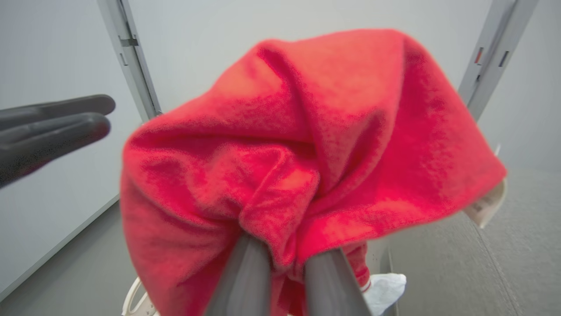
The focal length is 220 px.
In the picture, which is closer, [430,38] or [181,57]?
[430,38]

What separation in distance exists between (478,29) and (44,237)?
3.703ft

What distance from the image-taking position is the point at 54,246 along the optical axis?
52.0 centimetres

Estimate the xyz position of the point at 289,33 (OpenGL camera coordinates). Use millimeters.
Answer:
(26, 325, -560)

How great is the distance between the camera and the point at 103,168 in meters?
0.619

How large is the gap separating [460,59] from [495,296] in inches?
20.15

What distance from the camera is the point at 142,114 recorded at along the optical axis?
718 millimetres

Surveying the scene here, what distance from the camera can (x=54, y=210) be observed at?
51.2 cm

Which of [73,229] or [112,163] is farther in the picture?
[112,163]

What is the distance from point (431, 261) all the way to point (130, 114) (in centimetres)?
84.1

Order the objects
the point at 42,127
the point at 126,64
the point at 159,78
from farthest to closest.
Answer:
the point at 159,78 > the point at 126,64 > the point at 42,127

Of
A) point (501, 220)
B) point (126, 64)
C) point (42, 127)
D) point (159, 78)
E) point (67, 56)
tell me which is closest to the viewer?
point (42, 127)

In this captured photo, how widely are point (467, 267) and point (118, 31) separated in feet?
3.027

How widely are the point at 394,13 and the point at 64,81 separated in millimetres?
790

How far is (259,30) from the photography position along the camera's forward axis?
57.7cm

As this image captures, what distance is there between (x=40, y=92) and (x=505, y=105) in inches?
43.23

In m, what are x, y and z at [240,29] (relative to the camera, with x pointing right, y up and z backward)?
(-0.109, 0.351, -0.585)

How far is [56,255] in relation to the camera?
0.593 metres

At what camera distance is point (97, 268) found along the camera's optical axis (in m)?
0.566

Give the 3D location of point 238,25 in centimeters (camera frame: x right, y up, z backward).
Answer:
(-11.3, 35.9, -58.1)

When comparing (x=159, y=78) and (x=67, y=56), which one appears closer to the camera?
(x=67, y=56)

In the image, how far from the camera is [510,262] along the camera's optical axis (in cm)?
22.8

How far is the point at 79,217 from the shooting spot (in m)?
0.573
